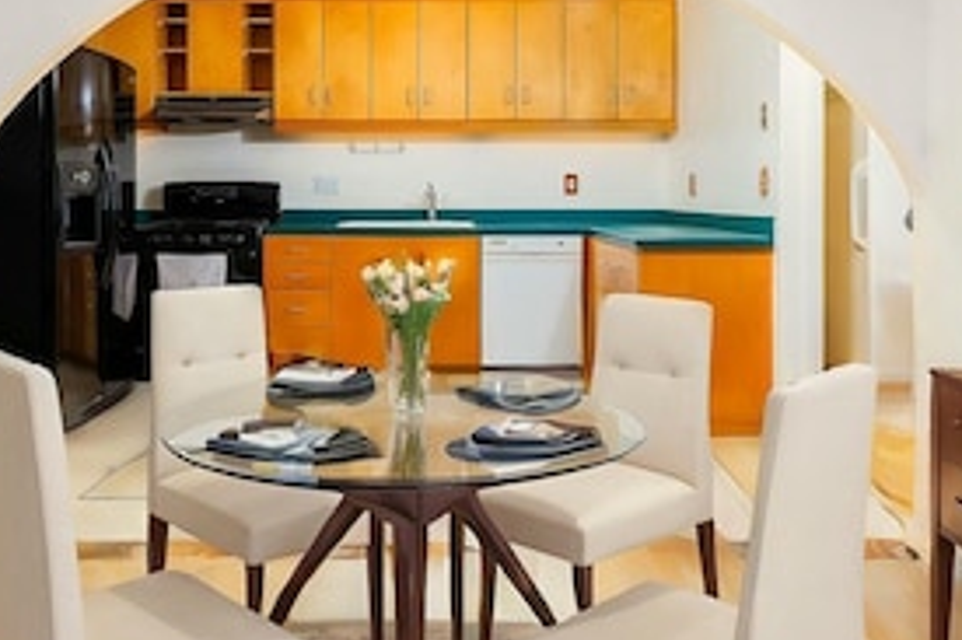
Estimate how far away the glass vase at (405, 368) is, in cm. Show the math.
Opposite edges: (407, 331), (407, 421)
True size ≈ 20.8 cm
Apparent size = 421 − 331 = 90 px
Focal length ≈ 1080 px
Depth = focal length × true size ÷ apparent size = 1080 × 20.8 ÷ 90 = 249.6 cm
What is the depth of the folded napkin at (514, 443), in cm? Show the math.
Opposite edges: (446, 447), (599, 436)
True size ≈ 31.6 cm
Apparent size = √((599 − 446)² + (447 − 436)²) = 153 px
Depth = focal length × true size ÷ apparent size = 1080 × 31.6 ÷ 153 = 223.1 cm
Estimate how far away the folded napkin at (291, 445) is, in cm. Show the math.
Opposite edges: (207, 439), (377, 450)
True size ≈ 35.2 cm
Apparent size = √((377 − 207)² + (450 − 439)²) = 170 px
Depth = focal length × true size ÷ apparent size = 1080 × 35.2 ÷ 170 = 223.6 cm
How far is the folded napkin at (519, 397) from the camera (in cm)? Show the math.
Opposite edges: (455, 391), (583, 396)
True size ≈ 32.1 cm
Apparent size = √((583 − 455)² + (396 − 391)²) = 128 px
Depth = focal length × true size ÷ apparent size = 1080 × 32.1 ÷ 128 = 270.8 cm
